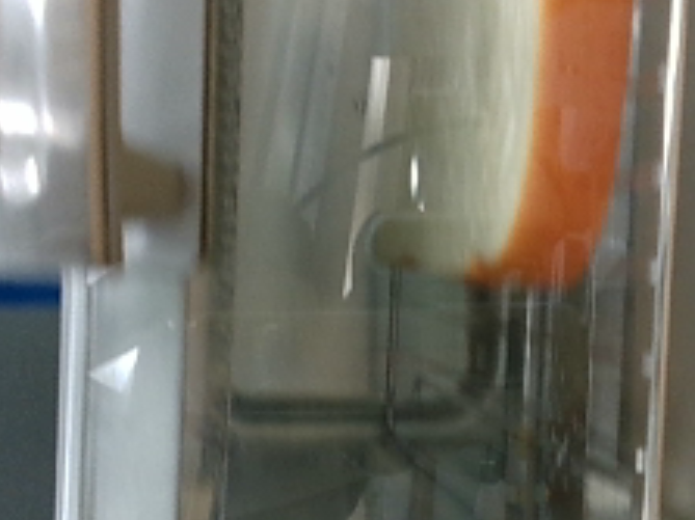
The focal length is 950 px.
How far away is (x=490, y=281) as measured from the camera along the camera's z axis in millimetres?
228

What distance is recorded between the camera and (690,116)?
0.633 feet

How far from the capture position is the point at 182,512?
0.610 feet

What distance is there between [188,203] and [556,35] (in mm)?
81

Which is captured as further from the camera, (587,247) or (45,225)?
(587,247)

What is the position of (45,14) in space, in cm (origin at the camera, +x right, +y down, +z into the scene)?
(-4.2, -3.4, 13.8)

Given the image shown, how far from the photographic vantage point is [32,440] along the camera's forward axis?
577 mm

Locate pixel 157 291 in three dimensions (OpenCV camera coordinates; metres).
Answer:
(-0.036, 0.006, 0.185)

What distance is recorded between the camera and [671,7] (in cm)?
19.1

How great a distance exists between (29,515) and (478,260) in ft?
1.50

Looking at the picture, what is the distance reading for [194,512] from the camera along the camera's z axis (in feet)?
0.62

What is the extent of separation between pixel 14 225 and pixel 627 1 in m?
0.13

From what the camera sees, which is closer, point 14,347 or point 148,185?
point 148,185

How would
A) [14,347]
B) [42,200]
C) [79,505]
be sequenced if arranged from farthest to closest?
[14,347]
[79,505]
[42,200]

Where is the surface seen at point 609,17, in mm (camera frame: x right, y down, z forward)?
(53, -49, 193)

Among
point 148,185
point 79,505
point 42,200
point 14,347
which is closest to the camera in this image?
point 42,200

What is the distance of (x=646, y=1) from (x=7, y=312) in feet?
1.46

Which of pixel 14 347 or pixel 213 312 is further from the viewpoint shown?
pixel 14 347

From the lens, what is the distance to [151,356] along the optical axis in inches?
7.30

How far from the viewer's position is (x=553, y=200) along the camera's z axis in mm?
201

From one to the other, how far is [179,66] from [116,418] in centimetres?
6.8

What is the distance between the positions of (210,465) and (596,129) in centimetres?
10.5

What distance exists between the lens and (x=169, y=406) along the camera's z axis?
18.5 cm
